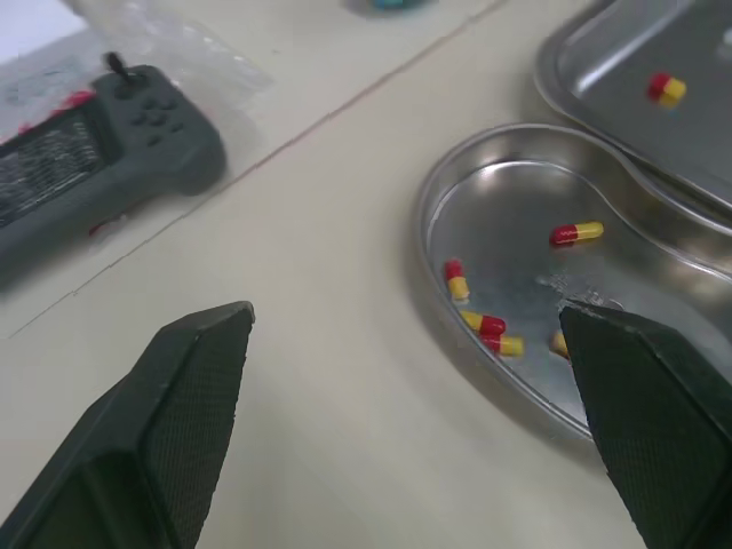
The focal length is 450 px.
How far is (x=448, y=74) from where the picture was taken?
27.2 centimetres

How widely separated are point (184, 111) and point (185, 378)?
204mm

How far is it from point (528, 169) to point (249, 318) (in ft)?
0.585

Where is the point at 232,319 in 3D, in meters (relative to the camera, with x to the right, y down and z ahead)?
(-0.027, 0.008, 0.089)

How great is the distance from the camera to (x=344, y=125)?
266mm

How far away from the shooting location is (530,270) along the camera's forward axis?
20.5cm

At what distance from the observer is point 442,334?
0.637 ft

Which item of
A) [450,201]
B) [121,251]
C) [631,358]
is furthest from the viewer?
[121,251]

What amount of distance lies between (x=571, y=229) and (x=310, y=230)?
4.95 inches

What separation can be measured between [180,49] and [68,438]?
28.4cm

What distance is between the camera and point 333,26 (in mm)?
315

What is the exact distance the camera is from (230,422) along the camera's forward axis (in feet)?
0.288

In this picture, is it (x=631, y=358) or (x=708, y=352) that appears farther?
(x=708, y=352)

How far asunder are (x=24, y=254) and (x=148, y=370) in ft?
0.711

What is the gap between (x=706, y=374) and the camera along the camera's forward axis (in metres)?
0.065

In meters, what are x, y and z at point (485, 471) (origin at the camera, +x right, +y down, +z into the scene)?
(0.043, 0.072, 0.165)

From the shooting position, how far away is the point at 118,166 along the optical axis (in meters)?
0.222

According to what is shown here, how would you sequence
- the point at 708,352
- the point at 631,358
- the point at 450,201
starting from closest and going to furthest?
the point at 631,358 → the point at 708,352 → the point at 450,201

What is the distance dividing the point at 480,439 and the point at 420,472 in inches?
1.03

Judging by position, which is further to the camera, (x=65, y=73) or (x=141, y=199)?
(x=65, y=73)

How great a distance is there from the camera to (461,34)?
0.289 meters

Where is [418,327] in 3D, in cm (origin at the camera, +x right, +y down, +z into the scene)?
(2.1, 2.2, 19.6)

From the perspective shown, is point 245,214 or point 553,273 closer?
point 553,273
